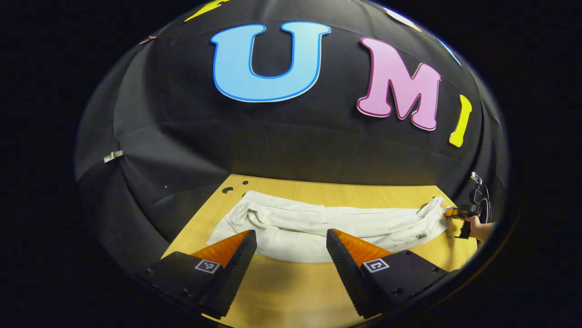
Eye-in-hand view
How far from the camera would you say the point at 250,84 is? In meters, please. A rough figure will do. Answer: Roughly 0.31 m from the viewpoint.
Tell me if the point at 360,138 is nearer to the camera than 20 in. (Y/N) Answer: Y.
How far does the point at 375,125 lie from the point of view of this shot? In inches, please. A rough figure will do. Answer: Approximately 14 in.
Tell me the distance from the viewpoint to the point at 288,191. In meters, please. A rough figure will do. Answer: Maybe 0.52 m.
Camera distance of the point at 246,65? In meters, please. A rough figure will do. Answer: 0.28 m, roughly.
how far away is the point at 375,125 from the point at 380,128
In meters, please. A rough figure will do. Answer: About 0.02 m apart.
